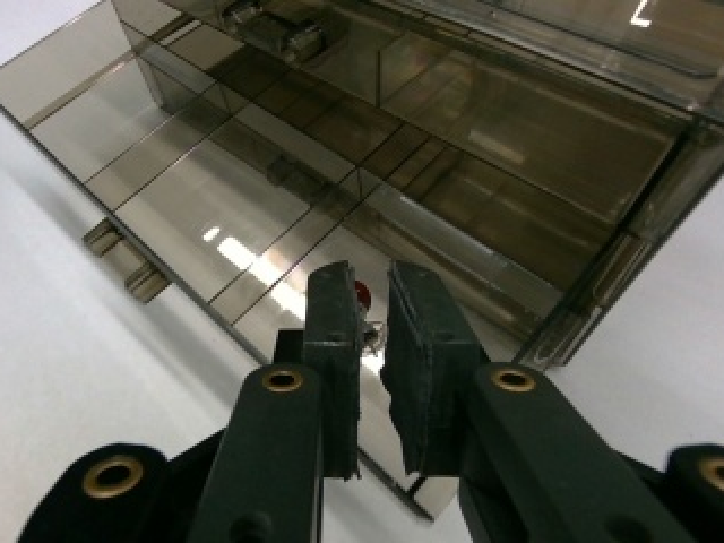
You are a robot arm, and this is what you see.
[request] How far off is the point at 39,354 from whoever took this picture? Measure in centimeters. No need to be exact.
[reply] 18 cm.
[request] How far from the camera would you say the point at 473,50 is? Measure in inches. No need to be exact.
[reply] 5 in.
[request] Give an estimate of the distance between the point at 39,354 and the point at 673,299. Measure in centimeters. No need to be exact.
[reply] 24 cm.
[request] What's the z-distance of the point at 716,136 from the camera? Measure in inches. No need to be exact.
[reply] 4 in.
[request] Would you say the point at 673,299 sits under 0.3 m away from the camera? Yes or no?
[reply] Yes.
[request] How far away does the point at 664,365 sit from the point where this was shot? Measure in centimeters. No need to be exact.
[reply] 18 cm.
